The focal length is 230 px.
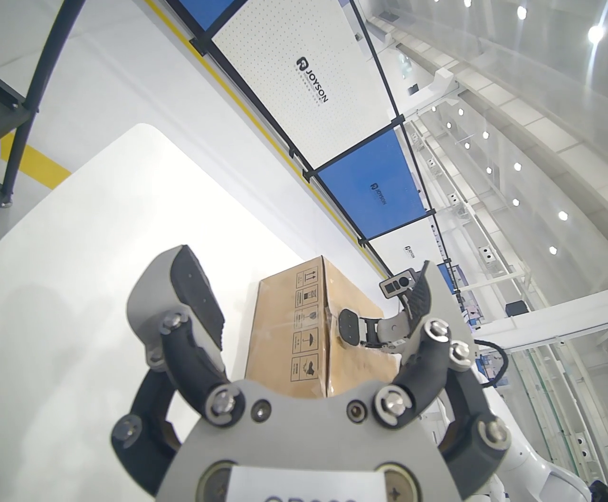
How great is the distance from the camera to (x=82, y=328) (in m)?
0.24

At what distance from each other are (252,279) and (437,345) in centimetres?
44.9

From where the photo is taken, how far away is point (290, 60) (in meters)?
1.81

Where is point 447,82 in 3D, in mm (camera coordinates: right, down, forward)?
(3456, -4199, 5370)

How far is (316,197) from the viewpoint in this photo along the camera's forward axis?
2.69 metres

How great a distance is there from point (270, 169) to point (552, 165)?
18.958 ft

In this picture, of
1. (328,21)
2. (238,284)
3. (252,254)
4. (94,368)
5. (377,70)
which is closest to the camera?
(94,368)

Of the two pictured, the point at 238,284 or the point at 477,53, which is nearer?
the point at 238,284

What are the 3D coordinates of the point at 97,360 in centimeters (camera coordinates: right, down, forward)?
(-23.6, 12.2, 23.8)

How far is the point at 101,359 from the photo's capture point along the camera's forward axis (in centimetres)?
24.1

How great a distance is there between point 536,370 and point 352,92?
290.99 inches

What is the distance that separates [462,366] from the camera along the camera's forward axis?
7.4 centimetres

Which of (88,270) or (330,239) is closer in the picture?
(88,270)

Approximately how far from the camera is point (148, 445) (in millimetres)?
63

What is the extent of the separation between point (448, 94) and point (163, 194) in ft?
25.48

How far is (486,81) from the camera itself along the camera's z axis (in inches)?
199.16

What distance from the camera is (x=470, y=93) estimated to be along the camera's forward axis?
5.47m

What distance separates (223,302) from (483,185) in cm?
795.5

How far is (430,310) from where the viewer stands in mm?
90

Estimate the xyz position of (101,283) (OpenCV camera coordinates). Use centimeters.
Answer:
(-25.4, 4.0, 26.6)

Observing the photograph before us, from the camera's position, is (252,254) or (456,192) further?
(456,192)

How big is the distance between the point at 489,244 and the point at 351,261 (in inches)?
199.84

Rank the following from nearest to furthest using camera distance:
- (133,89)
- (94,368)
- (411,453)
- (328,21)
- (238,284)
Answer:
(411,453) → (94,368) → (238,284) → (133,89) → (328,21)
